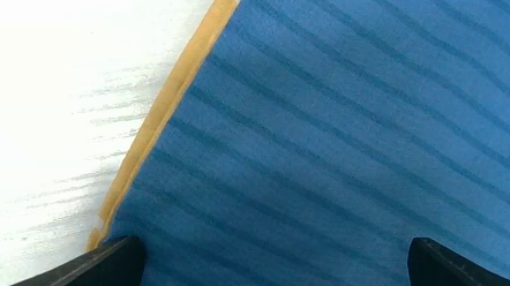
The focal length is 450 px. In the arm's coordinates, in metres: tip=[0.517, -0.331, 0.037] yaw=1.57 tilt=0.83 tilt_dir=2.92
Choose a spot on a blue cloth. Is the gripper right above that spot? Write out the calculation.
Blue cloth: at (407, 80)
Spot straight below the gripper: (271, 242)
Offset right in the image: about 0.048 m
Offset up in the image: about 0.056 m
Image right, in the arm's axes = (cos(yaw), sin(yaw)) = (cos(1.57), sin(1.57)) = (0.001, 1.000)
Image up, in the arm's axes = (-sin(yaw), cos(yaw)) = (-1.000, 0.001)
Move = offset right * image right + offset up * image up = 0.048 * (0.001, 1.000) + 0.056 * (-1.000, 0.001) = (-0.056, 0.048) m
Goal = tip + move = (0.517, -0.331) + (-0.056, 0.048) = (0.461, -0.283) m
Length of the move = sqrt((-0.056)^2 + 0.048^2) = 0.074 m
Lined up (within 0.02 m)? 0.074 >= 0.02, so no
